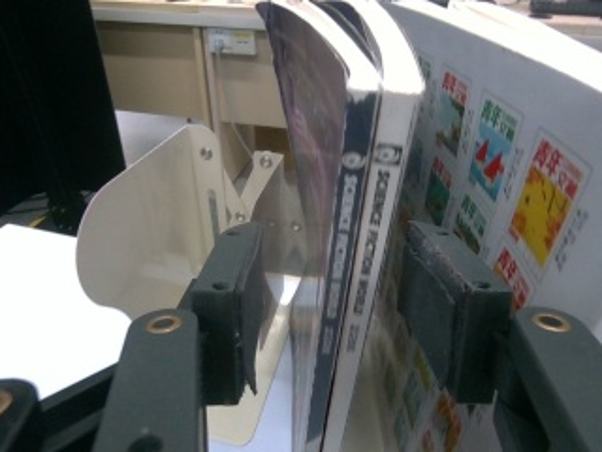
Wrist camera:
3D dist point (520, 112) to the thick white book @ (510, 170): 0.7 inches
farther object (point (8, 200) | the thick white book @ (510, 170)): point (8, 200)
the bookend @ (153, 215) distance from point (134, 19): 57.0 inches
